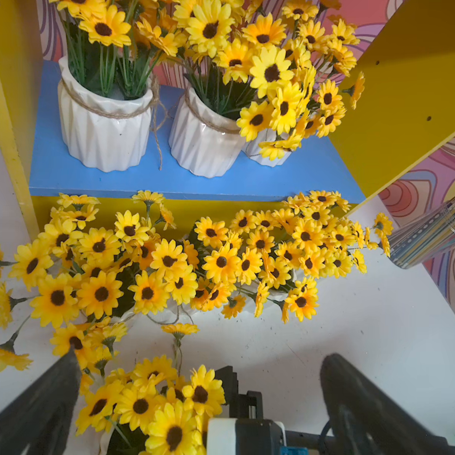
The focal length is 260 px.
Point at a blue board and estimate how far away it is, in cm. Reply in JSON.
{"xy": [315, 170], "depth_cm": 42.7}
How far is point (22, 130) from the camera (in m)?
0.22
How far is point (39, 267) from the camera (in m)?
0.20
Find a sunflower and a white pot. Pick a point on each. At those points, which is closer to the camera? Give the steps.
Sunflower: pixel (33, 258), depth ≈ 20.1 cm
White pot: pixel (107, 141), depth ≈ 24.4 cm
Comparison: 20.1 < 24.4
Closer to the camera: sunflower
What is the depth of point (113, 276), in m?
0.23
